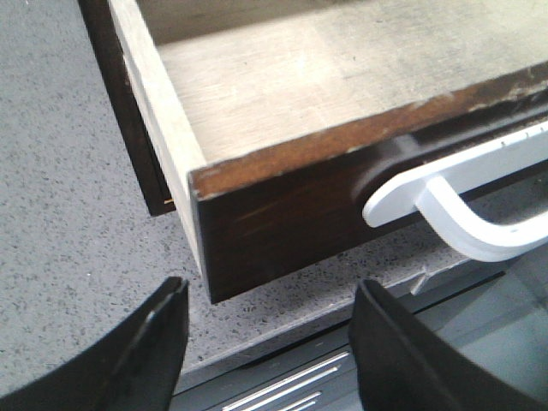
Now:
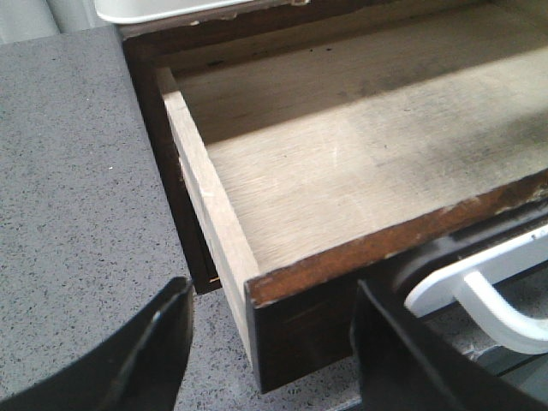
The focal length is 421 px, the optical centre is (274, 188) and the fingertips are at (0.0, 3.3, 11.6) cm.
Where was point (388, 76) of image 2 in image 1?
out of view
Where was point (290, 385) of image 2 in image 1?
[245, 302]
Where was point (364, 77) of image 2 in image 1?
out of view
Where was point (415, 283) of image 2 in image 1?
[375, 188]
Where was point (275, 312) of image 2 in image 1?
[222, 209]
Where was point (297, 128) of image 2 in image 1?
[260, 34]
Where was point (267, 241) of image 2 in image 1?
[223, 151]
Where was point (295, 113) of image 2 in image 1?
[259, 17]
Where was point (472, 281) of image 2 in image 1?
[436, 189]
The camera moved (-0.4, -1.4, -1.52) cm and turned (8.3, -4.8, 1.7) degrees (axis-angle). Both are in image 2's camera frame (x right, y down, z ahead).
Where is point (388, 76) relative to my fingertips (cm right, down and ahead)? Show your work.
Match in image 1: out of view, so can't triangulate
Estimated depth ~ 31.3 cm
Right of the camera = (x - centre x) * depth / focal length = (388 - 274) * 31.3 / 421 = 8.5 cm
Down from the camera = (y - centre y) * depth / focal length = (76 - 188) * 31.3 / 421 = -8.3 cm
Offset = (right, down, depth) - fingertips = (8.5, -8.3, 31.3) - (0.0, 3.3, 11.6) = (8.5, -11.6, 19.7) cm
Between the fingers? no
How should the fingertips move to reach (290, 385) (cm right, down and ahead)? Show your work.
Match in image 1: (245, 302)
Lens distortion: small, but the shift is too small to rely on once the turn is undone
Estimated depth ~ 28.3 cm
Right of the camera = (x - centre x) * depth / focal length = (290 - 274) * 28.3 / 421 = 1.1 cm
Down from the camera = (y - centre y) * depth / focal length = (385 - 188) * 28.3 / 421 = 13.2 cm
Offset = (right, down, depth) - fingertips = (1.1, 13.2, 28.3) - (0.0, 3.3, 11.6) = (1.1, 9.9, 16.7) cm
Between the fingers? no
